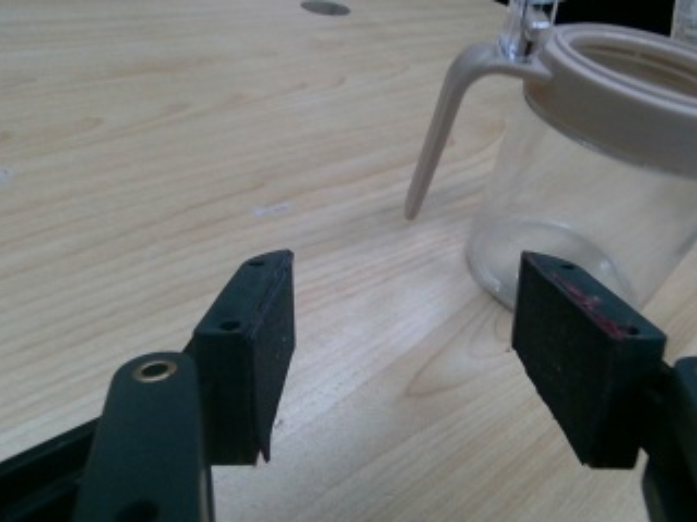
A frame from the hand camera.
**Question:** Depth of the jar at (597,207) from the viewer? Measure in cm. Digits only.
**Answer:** 15.2

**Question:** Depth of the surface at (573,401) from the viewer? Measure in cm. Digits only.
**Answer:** 7.9

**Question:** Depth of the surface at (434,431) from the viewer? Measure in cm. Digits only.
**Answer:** 14.9

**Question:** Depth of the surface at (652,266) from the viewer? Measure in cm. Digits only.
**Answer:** 16.3

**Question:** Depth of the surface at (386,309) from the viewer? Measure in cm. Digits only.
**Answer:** 18.4

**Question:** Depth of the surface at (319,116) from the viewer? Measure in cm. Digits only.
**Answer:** 29.5

